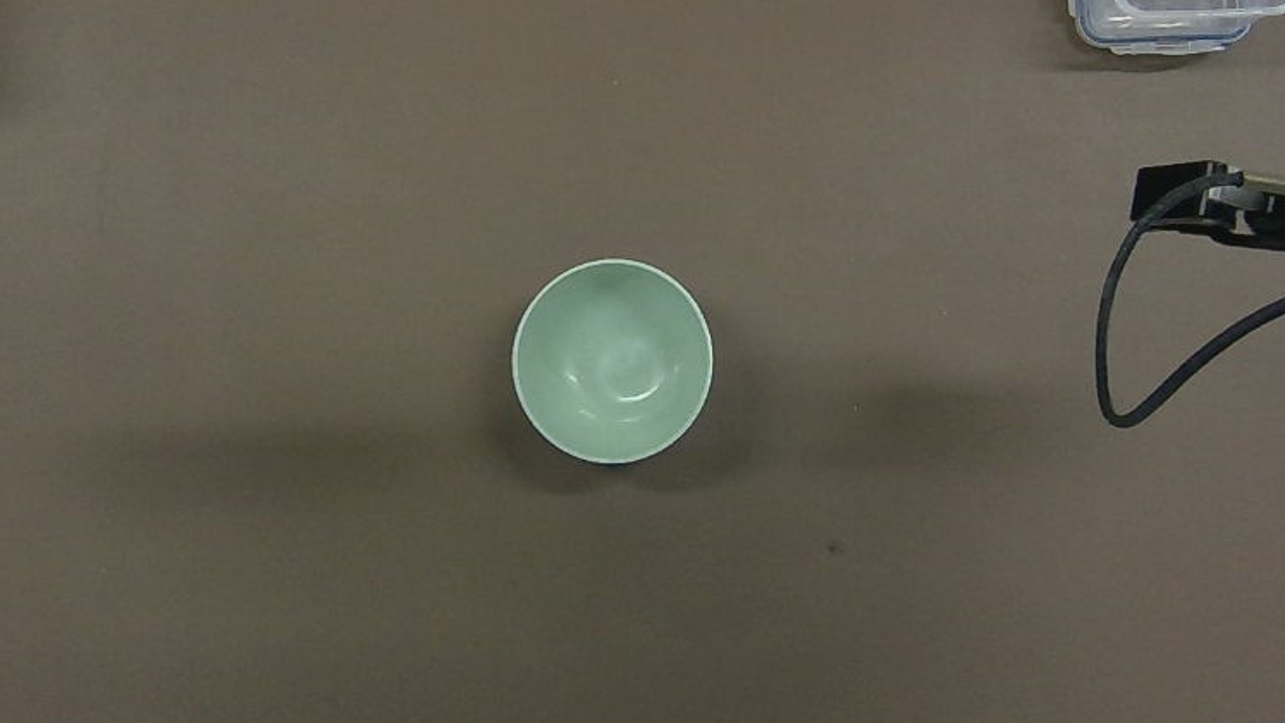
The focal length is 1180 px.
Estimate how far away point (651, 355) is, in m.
0.822
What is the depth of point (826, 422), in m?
0.848
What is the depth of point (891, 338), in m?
0.849
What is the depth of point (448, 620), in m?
0.832
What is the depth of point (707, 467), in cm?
84.3
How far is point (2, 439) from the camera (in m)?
0.842
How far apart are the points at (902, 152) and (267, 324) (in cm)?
48.1
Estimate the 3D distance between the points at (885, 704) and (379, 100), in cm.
56.4
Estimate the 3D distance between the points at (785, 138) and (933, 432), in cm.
23.8
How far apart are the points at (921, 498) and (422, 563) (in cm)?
35.8
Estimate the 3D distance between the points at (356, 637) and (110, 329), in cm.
28.2
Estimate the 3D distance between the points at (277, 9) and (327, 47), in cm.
4.7
